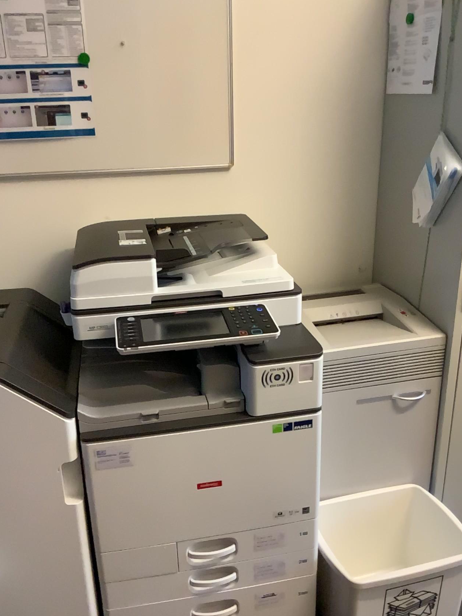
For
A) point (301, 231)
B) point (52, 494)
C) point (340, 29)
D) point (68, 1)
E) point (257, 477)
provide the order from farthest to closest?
point (301, 231), point (340, 29), point (68, 1), point (257, 477), point (52, 494)

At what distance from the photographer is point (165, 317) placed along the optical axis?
143 cm

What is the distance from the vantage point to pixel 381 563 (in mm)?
1892

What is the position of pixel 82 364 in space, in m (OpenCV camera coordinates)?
(-0.39, 0.15, 1.54)

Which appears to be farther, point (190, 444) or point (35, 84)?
point (35, 84)

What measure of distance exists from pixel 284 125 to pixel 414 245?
0.56m

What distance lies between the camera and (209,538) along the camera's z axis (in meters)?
1.51

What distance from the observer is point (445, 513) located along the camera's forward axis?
1.74m

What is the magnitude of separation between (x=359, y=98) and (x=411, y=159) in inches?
11.0

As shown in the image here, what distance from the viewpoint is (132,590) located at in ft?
4.95

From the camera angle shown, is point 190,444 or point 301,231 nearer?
point 190,444

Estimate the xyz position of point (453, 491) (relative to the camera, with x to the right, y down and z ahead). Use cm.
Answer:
(72, 59, 190)

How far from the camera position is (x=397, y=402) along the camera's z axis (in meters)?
1.77

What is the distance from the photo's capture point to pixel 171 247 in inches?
60.6

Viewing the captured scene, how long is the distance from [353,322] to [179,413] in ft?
2.26

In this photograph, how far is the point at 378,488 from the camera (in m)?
1.86

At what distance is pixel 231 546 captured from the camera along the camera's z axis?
1.54 metres

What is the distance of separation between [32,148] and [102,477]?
97 cm

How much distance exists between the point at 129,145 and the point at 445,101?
907 millimetres

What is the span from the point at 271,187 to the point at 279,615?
1301mm

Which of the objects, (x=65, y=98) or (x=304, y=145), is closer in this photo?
(x=65, y=98)

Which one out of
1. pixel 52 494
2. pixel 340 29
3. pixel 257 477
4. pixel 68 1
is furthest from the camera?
pixel 340 29

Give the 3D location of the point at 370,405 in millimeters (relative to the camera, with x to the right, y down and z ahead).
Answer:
(412, 289, 1744)
